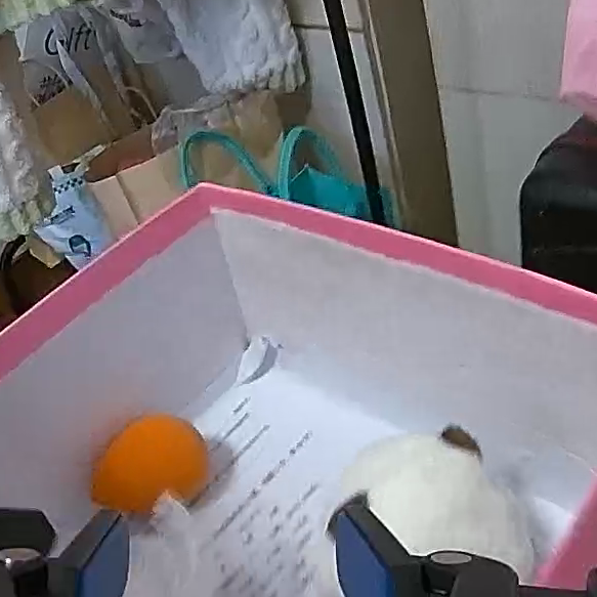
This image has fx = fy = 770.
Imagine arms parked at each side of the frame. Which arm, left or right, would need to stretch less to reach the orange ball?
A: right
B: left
B
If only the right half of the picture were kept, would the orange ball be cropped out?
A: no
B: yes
B
